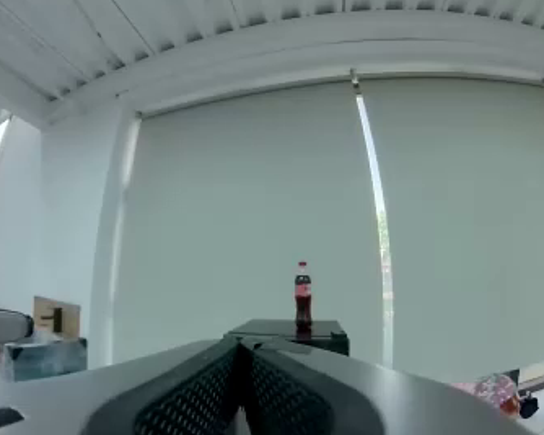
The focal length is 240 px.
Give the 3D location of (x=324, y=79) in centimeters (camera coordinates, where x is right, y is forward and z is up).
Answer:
(37.1, 153.0, 92.5)

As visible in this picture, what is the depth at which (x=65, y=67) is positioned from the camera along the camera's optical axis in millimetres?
1446

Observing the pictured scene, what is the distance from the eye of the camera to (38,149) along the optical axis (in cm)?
173.1

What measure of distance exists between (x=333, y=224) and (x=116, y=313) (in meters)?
1.50

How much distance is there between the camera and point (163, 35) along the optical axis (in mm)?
1396

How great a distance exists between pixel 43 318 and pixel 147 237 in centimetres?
94.0

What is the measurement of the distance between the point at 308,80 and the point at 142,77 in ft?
4.00

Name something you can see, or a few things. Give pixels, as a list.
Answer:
- fridge (292, 338)

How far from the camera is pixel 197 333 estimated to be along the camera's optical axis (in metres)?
1.29

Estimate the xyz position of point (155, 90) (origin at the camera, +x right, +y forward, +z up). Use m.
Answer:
(-0.853, 1.596, 0.961)

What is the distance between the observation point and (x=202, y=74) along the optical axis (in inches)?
60.08

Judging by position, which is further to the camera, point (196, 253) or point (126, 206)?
point (126, 206)

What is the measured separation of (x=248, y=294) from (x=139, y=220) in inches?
35.57

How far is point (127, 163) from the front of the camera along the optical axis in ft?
5.39

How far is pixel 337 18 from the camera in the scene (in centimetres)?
135.7

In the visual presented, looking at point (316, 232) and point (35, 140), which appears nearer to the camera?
point (316, 232)

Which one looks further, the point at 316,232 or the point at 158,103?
the point at 158,103

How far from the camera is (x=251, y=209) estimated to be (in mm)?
1419
